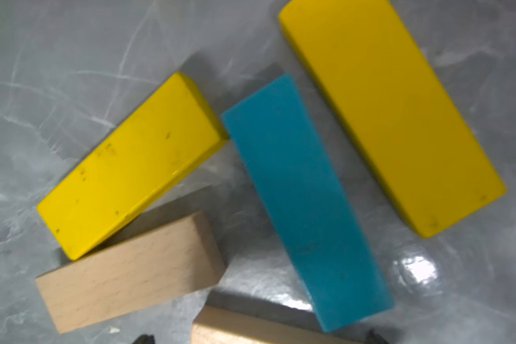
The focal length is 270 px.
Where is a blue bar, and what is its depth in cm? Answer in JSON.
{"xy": [270, 126], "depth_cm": 9.8}
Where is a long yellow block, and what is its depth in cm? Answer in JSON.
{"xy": [346, 33], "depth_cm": 8.9}
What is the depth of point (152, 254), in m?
0.12
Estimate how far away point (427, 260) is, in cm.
10.7
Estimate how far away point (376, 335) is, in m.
0.09
